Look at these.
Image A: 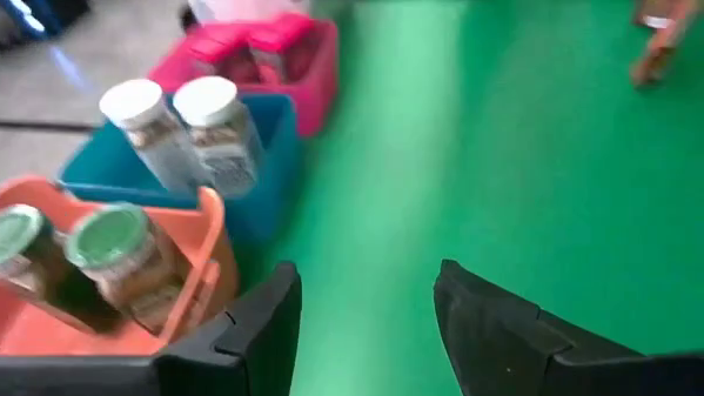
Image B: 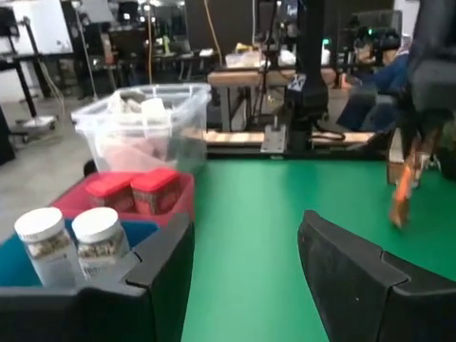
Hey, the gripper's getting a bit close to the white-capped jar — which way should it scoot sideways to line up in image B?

Left.

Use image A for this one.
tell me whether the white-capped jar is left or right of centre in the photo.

Left.

